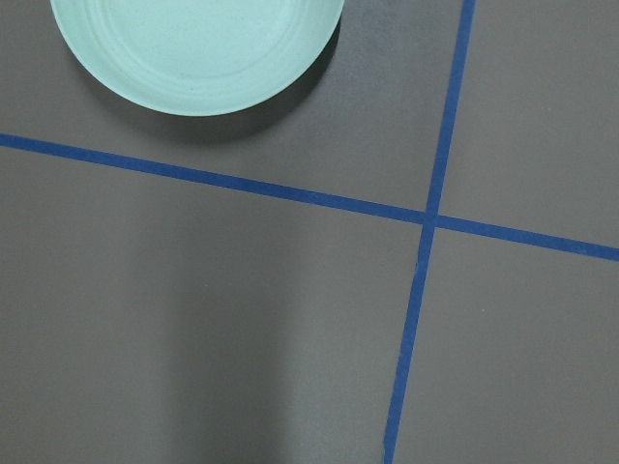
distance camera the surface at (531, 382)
0.373 metres.

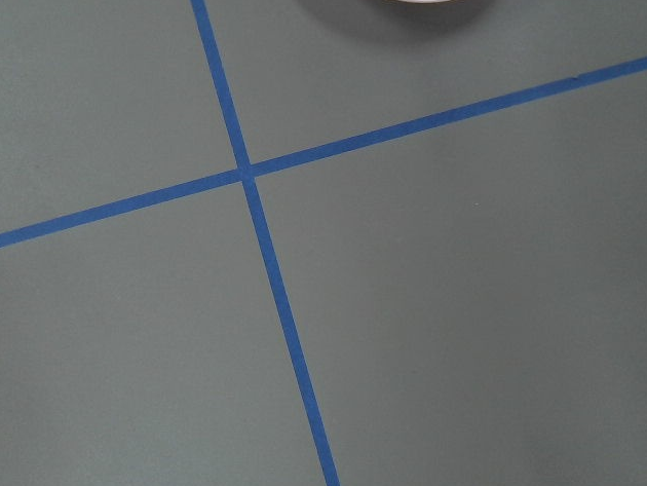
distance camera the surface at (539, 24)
0.381 metres.

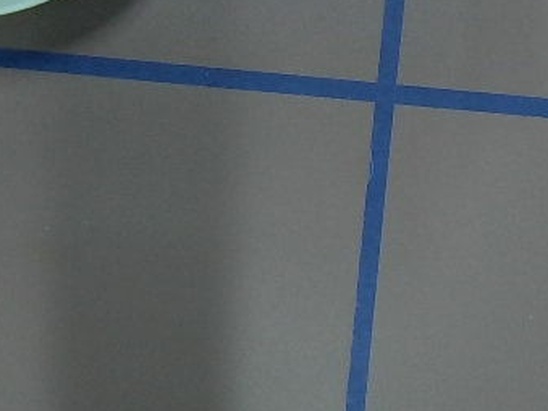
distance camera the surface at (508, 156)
0.395 metres.

